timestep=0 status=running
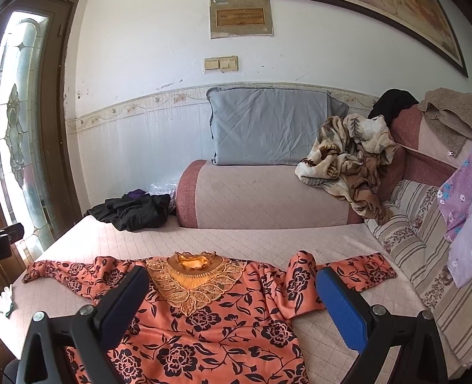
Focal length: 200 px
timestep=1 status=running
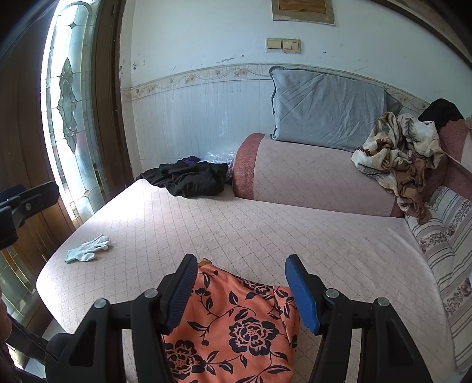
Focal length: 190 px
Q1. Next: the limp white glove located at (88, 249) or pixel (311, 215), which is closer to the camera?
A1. the limp white glove located at (88, 249)

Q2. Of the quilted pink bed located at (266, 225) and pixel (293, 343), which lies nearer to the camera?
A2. pixel (293, 343)

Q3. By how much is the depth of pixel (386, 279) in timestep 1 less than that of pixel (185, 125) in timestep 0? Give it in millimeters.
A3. 650 millimetres

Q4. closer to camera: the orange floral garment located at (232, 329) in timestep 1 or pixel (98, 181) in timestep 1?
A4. the orange floral garment located at (232, 329) in timestep 1

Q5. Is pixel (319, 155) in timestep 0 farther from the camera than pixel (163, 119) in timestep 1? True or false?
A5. false

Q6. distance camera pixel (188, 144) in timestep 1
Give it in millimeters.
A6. about 1091 millimetres

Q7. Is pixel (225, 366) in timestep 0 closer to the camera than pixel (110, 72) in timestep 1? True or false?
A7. true

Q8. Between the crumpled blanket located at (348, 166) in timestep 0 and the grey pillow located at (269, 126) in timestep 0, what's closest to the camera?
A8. the crumpled blanket

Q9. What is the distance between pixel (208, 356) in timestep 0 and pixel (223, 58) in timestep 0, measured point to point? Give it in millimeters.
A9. about 1147 millimetres

